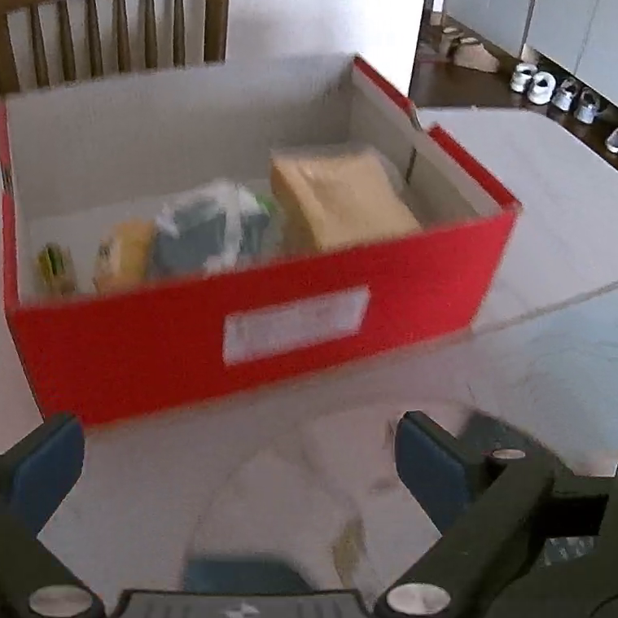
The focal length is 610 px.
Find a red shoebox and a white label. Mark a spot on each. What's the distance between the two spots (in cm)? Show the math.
Red shoebox: at (247, 336), depth ≈ 31.0 cm
White label: at (296, 323), depth ≈ 31.5 cm
Gap across the image ≈ 2.6 cm
Depth gap = 31.5 - 31.0 = 0.5 cm
Total distance = √(gap across the image² + depth gap²) = √(2.6² + 0.5²) = 2.6 cm
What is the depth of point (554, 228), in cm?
48.1
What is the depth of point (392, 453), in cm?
32.5
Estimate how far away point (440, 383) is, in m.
0.36
